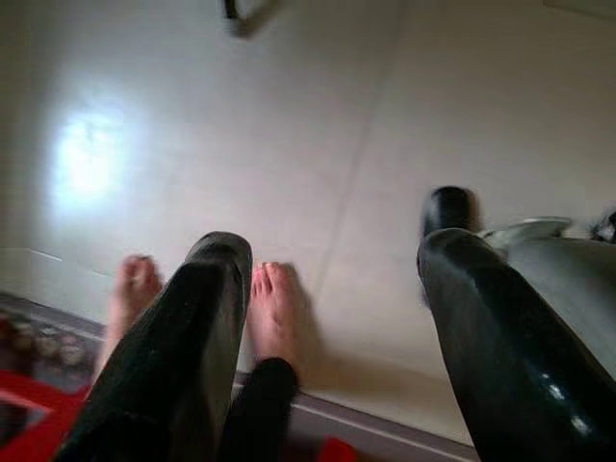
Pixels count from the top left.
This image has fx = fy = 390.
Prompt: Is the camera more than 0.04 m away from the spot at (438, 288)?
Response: Yes

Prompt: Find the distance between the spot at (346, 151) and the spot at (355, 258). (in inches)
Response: 6.5 in

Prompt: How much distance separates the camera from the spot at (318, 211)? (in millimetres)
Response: 601 mm

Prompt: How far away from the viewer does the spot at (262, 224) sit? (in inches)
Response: 24.2 in

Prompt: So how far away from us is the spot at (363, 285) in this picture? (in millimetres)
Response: 622 mm

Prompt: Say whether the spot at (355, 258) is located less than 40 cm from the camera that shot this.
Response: No

